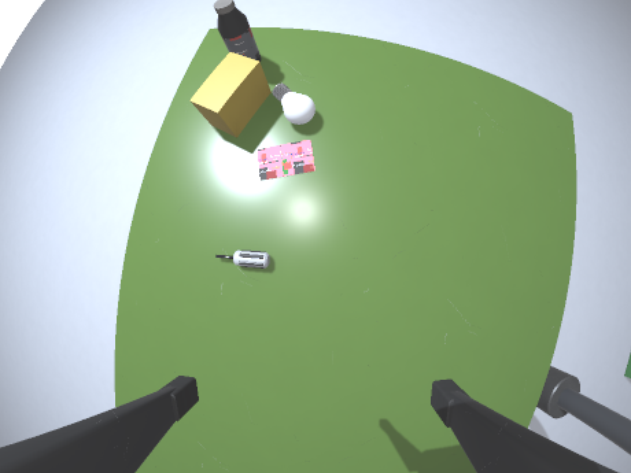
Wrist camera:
> how far between the block @ <232, 93> and the screwdriver @ <248, 258>
about 9.3 in
> From the camera, how far is the bottle @ <235, 29>?
about 14.3 in
> Camera-to-block @ <232, 93> range?
about 14.6 in
> quick check: the screwdriver @ <248, 258> or the spot at pixel <67, 387> closer to cam?
the screwdriver @ <248, 258>
> How far does the camera sit from the bulb @ <294, 104>?
about 15.8 in
> The card @ <286, 159> and the spot at pixel <89, 177>: which of them is farther from the lens?
the spot at pixel <89, 177>
> Camera distance of the spot at pixel <92, 222>?
about 48.4 in
